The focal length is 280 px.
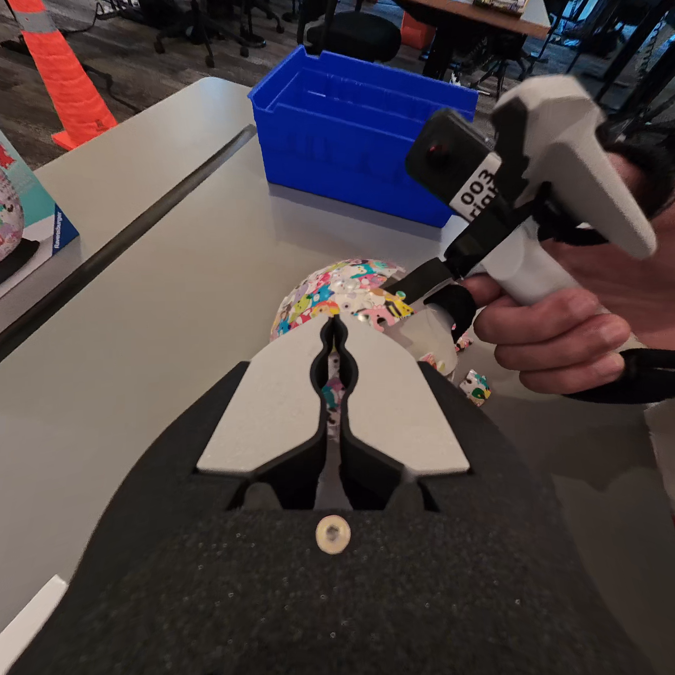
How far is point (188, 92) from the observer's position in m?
0.516

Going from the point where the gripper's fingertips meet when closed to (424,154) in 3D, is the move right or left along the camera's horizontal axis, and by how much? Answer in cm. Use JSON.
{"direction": "right", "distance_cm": 6.2}

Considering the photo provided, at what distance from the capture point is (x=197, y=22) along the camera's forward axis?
2152mm

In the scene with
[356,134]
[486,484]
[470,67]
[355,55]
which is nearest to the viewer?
[486,484]

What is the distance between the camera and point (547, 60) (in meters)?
3.474

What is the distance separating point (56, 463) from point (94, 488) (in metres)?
0.035

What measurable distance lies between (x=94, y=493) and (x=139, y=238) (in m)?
0.262

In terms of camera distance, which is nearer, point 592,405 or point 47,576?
point 47,576

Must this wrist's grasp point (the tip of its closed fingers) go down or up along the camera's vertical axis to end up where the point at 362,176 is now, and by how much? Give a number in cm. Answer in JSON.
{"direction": "up", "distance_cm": 19.9}

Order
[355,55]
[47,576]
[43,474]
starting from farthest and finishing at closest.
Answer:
[355,55]
[43,474]
[47,576]

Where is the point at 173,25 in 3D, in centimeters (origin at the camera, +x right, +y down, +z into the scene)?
(-127.8, -244.0, 221.2)

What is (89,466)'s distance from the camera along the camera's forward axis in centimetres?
20.6

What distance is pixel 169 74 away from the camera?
1984mm

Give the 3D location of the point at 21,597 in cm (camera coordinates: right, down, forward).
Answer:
(-18.7, 15.4, 16.8)

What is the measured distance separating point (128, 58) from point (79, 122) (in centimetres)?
128.2

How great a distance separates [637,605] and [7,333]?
546mm

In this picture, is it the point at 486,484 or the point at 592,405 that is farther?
the point at 592,405

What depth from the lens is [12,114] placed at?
1507mm

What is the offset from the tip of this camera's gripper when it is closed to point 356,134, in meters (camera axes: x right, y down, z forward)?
(0.023, -0.222, 0.180)

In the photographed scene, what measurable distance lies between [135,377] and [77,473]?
0.249 ft

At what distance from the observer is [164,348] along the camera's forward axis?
0.852 feet

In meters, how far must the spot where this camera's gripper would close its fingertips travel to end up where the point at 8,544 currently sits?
0.252

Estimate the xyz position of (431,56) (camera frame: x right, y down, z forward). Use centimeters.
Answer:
(42.2, -126.2, 127.0)

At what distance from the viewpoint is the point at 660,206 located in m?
0.112

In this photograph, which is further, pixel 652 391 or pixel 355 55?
pixel 355 55

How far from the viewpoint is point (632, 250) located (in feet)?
0.330

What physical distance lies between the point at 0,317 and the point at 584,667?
0.402 meters
